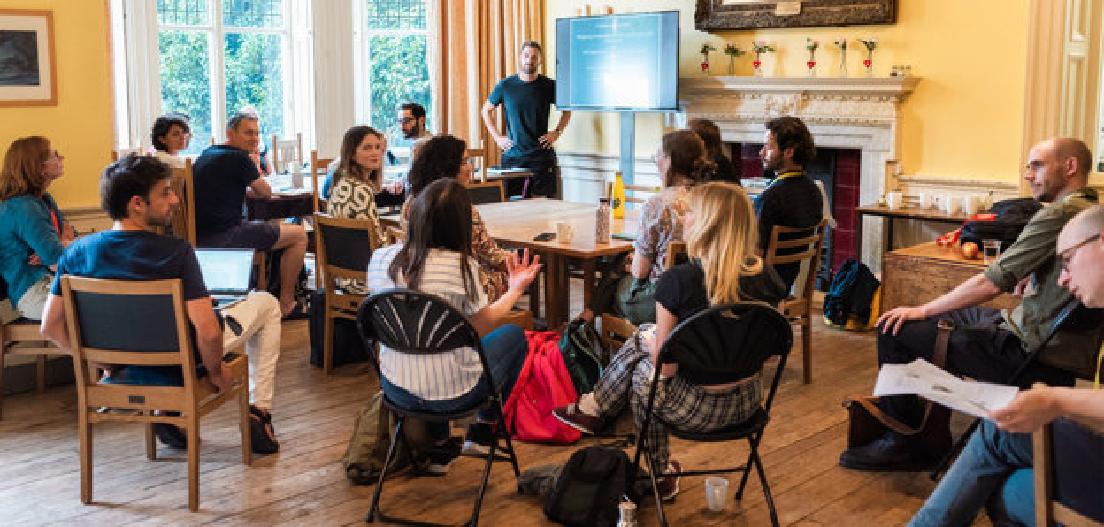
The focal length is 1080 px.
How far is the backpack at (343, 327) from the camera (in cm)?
490.6
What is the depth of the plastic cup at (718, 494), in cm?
328.9
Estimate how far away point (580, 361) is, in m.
4.055
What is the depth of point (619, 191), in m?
5.361
